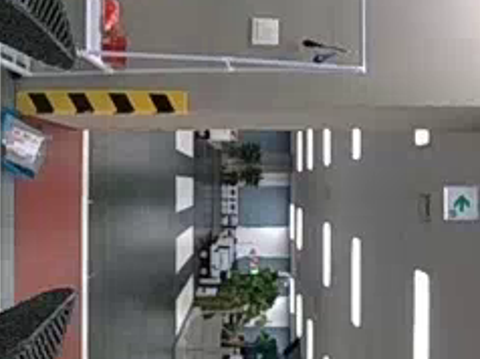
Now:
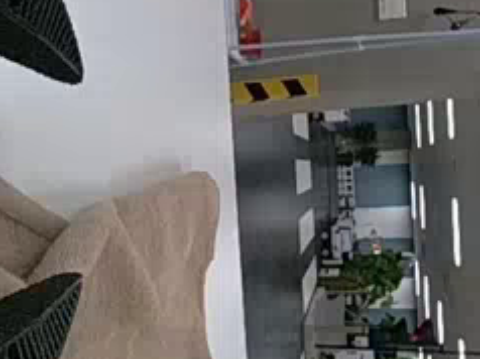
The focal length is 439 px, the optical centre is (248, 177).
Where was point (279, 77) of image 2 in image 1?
[146, 90]
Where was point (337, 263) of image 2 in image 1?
[215, 282]
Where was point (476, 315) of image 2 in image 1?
[340, 334]
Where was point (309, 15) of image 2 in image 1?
[183, 29]
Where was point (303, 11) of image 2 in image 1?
[177, 24]
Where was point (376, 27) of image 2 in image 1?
[246, 50]
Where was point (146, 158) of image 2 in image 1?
out of view
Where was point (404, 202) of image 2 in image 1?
[284, 223]
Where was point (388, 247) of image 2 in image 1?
[265, 266]
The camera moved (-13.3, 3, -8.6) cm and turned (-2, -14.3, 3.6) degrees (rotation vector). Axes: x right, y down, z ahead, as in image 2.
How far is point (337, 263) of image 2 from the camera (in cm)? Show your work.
Same point in image 1: (215, 282)
Lens distortion: small
Corrected for the turn = (215, 282) rotated by (2, 14.3, -3.6) degrees = (331, 266)
Parallax in x = 331 - 337 = -6 px, too small to triangulate
Depth ~ 928.9 cm
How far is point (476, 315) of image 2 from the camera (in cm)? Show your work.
Same point in image 1: (340, 334)
Lens distortion: small
Corrected for the turn = (340, 334) rotated by (2, 14.3, -3.6) degrees = (472, 320)
Parallax in y = 320 - 315 = 5 px, too small to triangulate
Depth ~ 689.0 cm
